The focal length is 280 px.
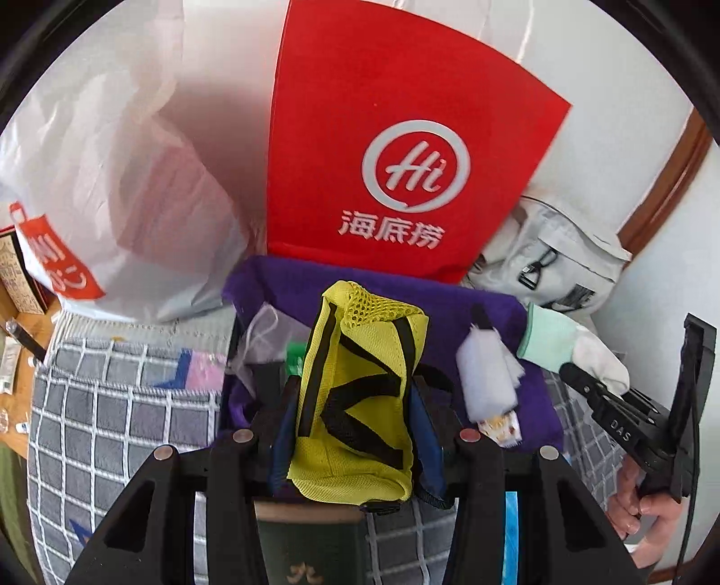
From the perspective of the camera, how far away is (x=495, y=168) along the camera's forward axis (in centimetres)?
18.6

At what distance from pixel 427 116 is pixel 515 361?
0.27 m

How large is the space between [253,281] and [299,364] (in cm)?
8.6

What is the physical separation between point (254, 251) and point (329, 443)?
0.22m

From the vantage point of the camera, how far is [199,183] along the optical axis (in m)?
0.17

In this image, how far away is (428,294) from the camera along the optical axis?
299 millimetres

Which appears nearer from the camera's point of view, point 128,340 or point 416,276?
point 128,340

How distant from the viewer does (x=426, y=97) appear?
0.14 meters

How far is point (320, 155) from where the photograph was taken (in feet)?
0.58

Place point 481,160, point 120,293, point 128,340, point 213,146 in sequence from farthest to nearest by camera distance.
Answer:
point 213,146
point 128,340
point 481,160
point 120,293

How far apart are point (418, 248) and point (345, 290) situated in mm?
180

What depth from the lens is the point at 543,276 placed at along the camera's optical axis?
29.9 centimetres

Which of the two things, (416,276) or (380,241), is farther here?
(416,276)

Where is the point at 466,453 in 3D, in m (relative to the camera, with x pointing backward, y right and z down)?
(-0.068, 0.032, 0.041)

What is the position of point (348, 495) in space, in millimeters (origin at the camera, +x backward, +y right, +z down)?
(-95, -3, 74)

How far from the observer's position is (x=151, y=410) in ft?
0.60

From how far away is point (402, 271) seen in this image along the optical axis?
0.29 metres
